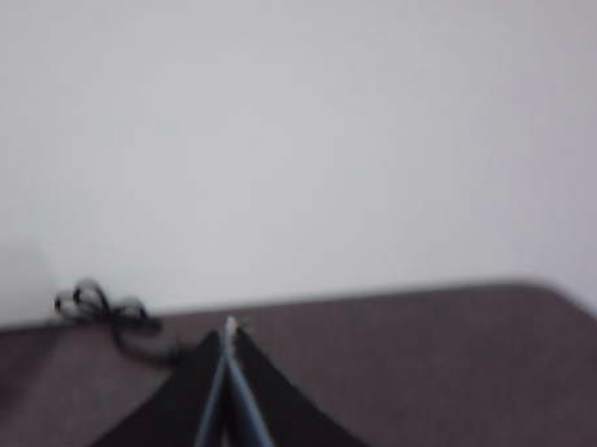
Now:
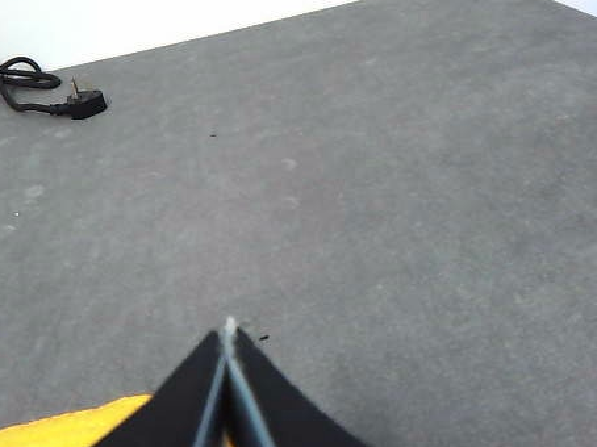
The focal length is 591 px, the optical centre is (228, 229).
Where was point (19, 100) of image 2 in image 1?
[126, 344]
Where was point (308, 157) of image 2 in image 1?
out of view
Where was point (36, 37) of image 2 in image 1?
[148, 287]
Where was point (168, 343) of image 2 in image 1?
out of view
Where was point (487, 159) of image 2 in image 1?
out of view
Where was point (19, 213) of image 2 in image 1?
out of view
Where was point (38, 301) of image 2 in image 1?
out of view
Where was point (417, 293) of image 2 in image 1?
out of view
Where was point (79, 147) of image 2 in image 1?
hidden
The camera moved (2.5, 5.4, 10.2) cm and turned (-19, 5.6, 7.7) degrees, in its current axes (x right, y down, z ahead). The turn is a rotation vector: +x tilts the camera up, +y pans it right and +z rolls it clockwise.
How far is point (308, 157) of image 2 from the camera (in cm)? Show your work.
Match in image 1: out of view, so can't triangulate
Estimated depth ≈ 42.9 cm
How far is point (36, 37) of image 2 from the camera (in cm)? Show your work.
Match in image 1: (148, 287)
Lens distortion: small
Without the rotation = (148, 287) rotated by (19, -5.6, -7.7) degrees = (81, 103)
Disparity in y = 103 − 37 = 66 px
Pixels from centre = 103 − 229 = -126 px
Depth = (focal length × move down − pixels from centre × move ahead) / disparity = (591 × 5.4 − (-126) × 10.2) / 66 = (3191.4 − (-1285.2)) / 66 = 4476.6 / 66 = 67.8 cm
